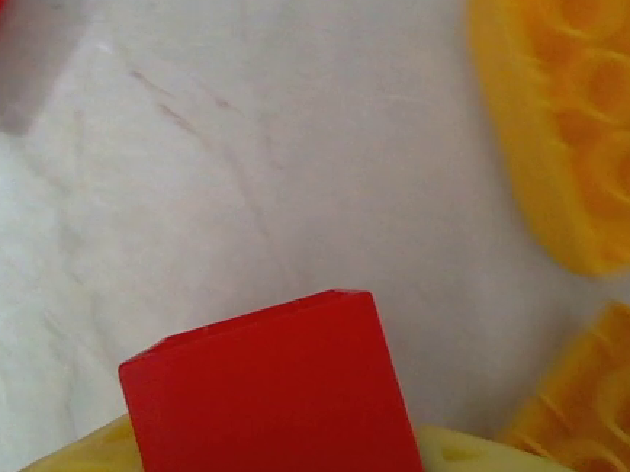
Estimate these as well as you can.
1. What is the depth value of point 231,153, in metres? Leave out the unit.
0.117
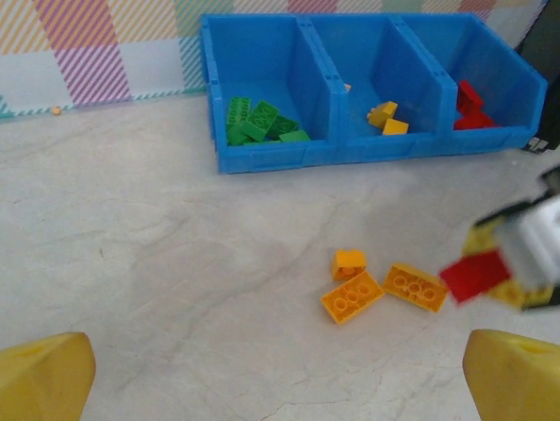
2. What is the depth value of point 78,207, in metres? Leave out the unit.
0.447
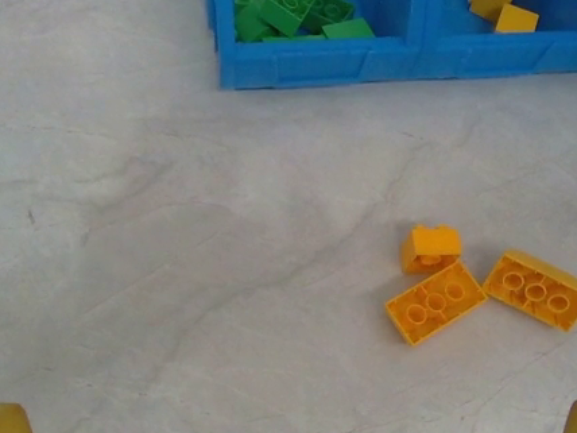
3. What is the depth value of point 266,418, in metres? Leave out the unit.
0.315
